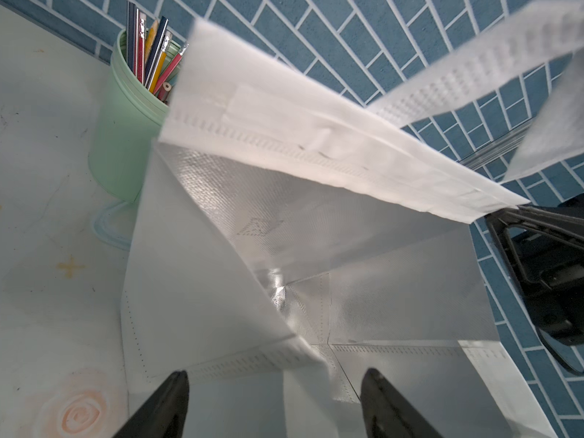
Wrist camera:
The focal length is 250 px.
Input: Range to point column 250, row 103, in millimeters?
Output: Roughly 67 mm.
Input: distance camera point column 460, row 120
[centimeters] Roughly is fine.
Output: Roughly 68 cm.
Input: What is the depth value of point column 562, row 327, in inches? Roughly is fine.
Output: Roughly 7 in.
